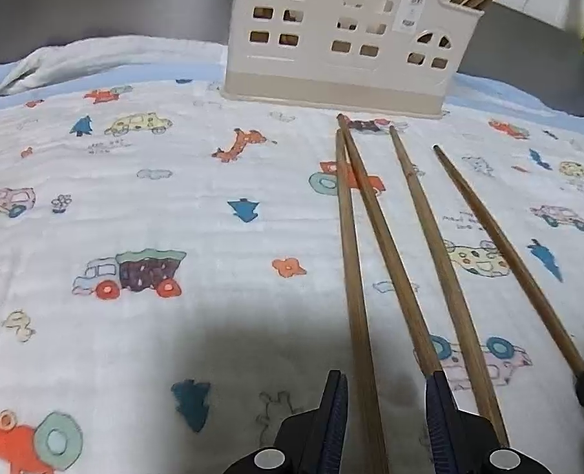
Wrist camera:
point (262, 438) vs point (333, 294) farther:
point (333, 294)
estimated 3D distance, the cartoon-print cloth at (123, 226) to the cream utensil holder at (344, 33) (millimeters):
203
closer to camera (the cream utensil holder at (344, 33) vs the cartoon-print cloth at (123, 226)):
cartoon-print cloth
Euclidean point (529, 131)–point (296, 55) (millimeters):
257
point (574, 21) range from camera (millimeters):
388
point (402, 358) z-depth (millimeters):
150
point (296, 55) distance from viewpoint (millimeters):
282
